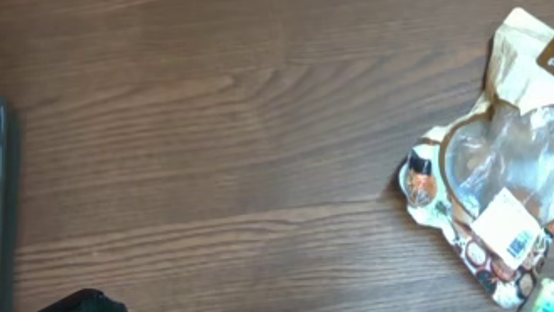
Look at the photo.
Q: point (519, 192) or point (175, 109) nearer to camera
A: Point (519, 192).
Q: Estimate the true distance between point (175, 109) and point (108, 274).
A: 5.5 inches.
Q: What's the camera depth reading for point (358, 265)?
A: 16.7 inches.
